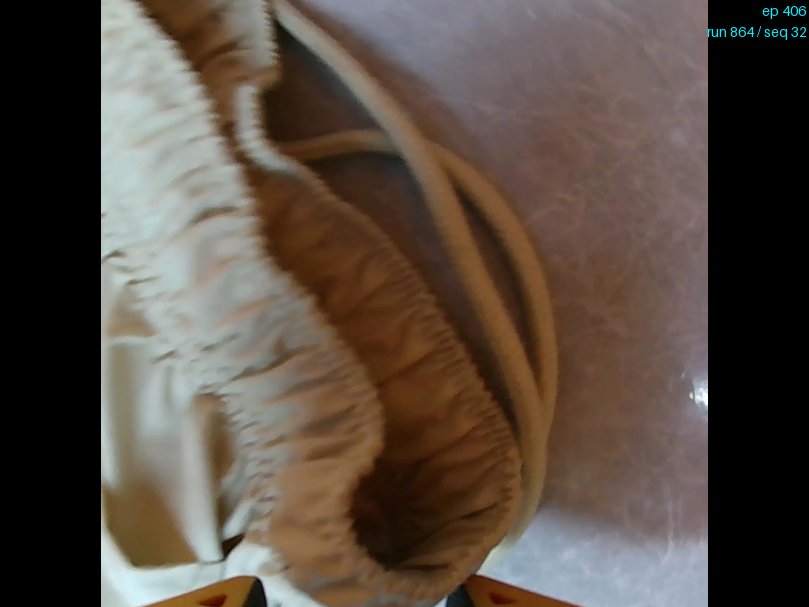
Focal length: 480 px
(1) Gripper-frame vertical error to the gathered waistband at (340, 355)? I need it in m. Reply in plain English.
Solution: In the end effector frame, the vertical misalignment between the approach axis and the gathered waistband at (340, 355) is 0.04 m up.
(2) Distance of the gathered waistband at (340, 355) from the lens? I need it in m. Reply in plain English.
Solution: The gathered waistband at (340, 355) has a depth from the camera of 0.09 m.
